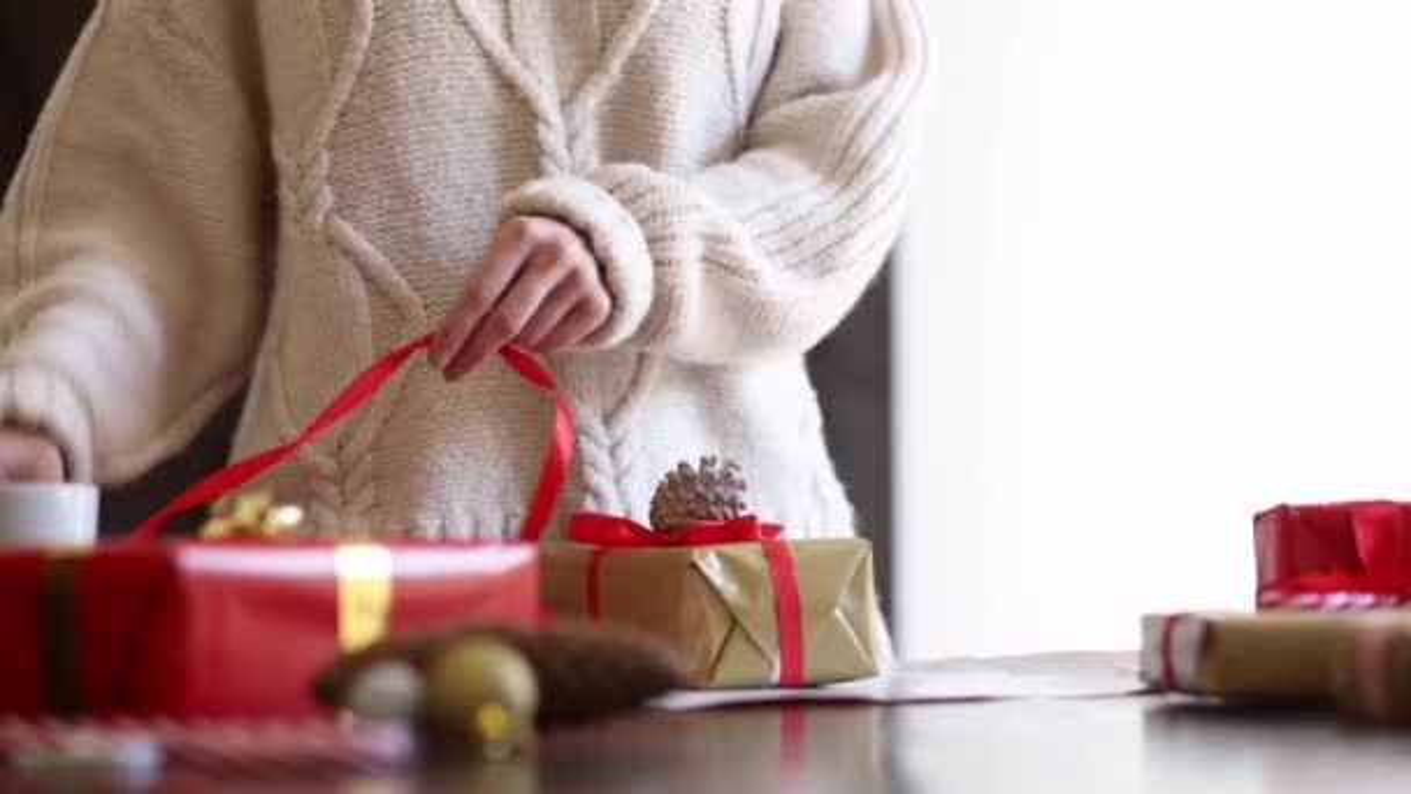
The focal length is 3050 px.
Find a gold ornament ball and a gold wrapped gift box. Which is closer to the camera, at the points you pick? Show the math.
Gold ornament ball: pixel (481, 695), depth ≈ 118.0 cm
Gold wrapped gift box: pixel (727, 604), depth ≈ 158.2 cm
Comparison: 118.0 < 158.2
Closer: gold ornament ball
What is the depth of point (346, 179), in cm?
203.7
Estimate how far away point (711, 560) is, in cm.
158.2
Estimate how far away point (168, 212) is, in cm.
211.1
